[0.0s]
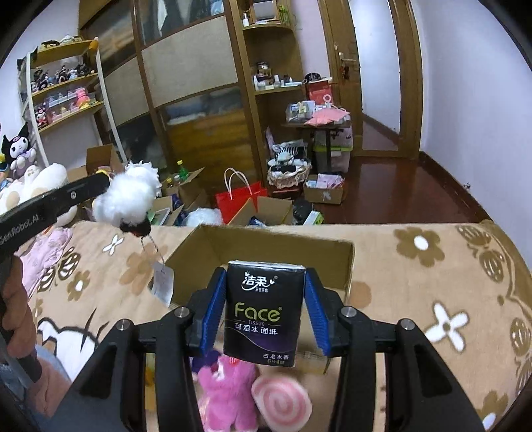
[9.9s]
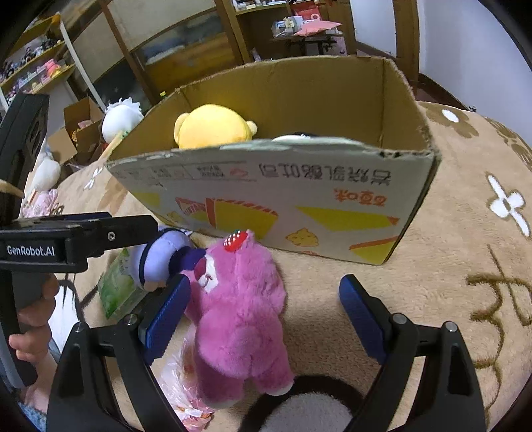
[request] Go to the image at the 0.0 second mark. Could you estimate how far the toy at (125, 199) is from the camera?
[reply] 14.0 centimeters
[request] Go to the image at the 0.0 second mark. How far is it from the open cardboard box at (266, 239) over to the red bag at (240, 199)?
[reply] 63.3 centimeters
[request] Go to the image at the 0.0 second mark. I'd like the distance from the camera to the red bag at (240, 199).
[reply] 89.9 centimeters
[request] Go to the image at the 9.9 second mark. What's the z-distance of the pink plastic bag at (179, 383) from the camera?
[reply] 10.8 centimeters
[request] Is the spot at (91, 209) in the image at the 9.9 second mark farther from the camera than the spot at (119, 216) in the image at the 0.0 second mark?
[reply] yes
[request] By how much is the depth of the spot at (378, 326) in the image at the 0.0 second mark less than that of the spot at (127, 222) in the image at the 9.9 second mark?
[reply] 3.5 centimeters
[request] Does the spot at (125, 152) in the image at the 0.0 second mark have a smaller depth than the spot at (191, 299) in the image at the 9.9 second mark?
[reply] no
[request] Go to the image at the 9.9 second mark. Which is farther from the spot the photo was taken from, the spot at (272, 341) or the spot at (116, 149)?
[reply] the spot at (116, 149)
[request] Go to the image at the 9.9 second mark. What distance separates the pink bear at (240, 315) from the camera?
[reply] 9.8 centimeters
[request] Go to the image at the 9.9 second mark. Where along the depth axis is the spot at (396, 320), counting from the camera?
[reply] 6.5 centimeters
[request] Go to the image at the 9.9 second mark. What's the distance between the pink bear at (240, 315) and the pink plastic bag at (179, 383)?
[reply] 8.8 centimeters
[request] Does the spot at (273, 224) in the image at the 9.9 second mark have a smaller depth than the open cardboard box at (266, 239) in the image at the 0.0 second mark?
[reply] yes
